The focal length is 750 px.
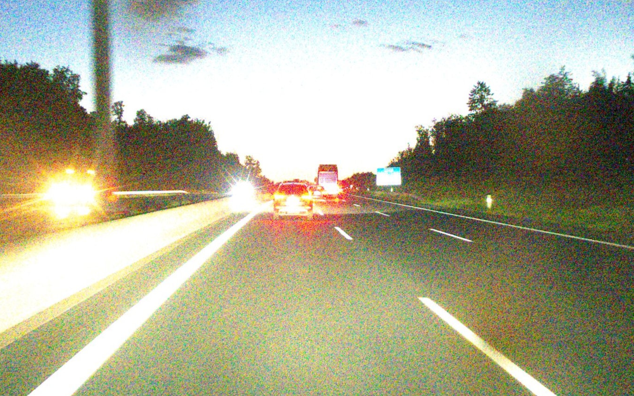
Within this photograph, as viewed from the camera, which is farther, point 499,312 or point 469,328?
point 499,312

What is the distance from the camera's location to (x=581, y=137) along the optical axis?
46.6m

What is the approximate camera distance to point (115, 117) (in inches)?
677

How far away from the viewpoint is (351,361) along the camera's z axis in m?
6.74

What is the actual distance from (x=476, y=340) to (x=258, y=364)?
2393mm

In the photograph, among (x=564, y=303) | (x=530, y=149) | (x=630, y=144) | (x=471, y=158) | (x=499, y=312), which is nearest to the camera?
(x=499, y=312)

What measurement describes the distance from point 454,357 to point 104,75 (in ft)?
39.4

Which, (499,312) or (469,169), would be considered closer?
(499,312)

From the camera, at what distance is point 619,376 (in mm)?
6378

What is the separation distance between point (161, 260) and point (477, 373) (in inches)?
397

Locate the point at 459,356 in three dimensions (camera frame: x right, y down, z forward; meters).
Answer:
(1.32, 1.40, 7.04)

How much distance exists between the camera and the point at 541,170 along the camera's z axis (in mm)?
51386

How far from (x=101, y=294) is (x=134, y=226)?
16.9 ft

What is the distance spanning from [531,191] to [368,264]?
37.7 meters

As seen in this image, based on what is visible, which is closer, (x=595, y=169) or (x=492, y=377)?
(x=492, y=377)

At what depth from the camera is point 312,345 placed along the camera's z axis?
742cm

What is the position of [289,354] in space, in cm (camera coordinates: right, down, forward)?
(-25, 137, 696)

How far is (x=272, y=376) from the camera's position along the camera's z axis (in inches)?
241

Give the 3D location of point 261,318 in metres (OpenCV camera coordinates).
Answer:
(-0.65, 1.34, 8.74)

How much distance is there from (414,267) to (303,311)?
19.1 ft

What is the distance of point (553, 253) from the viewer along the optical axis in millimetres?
18389

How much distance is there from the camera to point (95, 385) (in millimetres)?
5856

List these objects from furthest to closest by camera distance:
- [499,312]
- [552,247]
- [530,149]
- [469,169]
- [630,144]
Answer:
1. [469,169]
2. [530,149]
3. [630,144]
4. [552,247]
5. [499,312]
